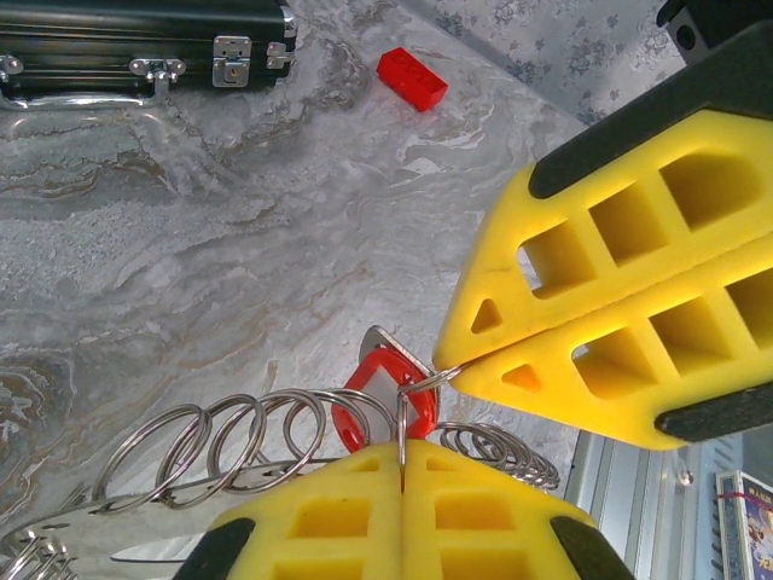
Report the horizontal and vertical correction that brings the gripper in line with the black case at (60, 45). I need it in inches.
Answer:
Left: 8.2in and up: 3.3in.
Report the horizontal and vertical correction that brings the gripper in line with the red block at (401, 71). I need it in inches.
Answer:
Right: 0.1in and up: 2.6in.
How far forward until the jaws are level with the red block at (401, 71)? I need it in inches.
Answer:
16.8in.
What's the forward offset of the black case at (60, 45) from the fingertips along the tool axis? I need it in inches.
Answer:
10.0in.
